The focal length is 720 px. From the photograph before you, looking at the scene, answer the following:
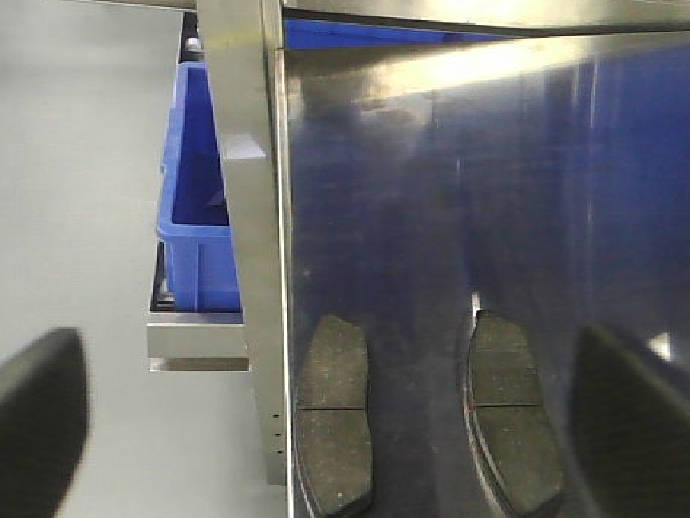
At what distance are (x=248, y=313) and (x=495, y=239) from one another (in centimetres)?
42.1

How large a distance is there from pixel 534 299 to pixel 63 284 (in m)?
1.191

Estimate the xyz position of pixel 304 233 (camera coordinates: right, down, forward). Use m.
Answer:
(-0.023, -0.015, 0.420)

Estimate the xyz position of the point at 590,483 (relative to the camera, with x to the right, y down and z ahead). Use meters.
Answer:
(0.039, 0.035, 0.120)

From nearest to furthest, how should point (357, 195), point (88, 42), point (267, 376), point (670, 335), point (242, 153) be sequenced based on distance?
point (670, 335), point (357, 195), point (242, 153), point (267, 376), point (88, 42)

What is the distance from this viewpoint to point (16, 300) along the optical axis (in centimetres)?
136.5

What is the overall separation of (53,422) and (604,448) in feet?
0.269

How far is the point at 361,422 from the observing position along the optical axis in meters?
0.329

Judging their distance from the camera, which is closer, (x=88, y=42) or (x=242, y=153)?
(x=242, y=153)

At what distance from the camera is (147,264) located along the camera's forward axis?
1.434 meters

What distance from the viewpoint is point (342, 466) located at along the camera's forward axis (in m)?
0.317

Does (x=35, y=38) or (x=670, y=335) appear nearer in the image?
(x=670, y=335)

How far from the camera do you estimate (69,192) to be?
1554 mm

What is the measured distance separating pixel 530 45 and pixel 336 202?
0.240 m

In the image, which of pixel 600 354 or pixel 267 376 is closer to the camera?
pixel 600 354

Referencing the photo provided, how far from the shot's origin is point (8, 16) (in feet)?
6.683

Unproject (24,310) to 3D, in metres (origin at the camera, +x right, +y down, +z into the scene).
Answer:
(-0.596, 0.095, 1.350)

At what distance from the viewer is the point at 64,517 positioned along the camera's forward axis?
1114mm

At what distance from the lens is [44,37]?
196.8 cm

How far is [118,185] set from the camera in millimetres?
1577

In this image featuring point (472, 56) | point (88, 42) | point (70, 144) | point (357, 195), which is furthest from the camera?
point (88, 42)

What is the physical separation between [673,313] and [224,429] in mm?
937

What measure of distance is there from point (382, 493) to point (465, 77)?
32.8 cm
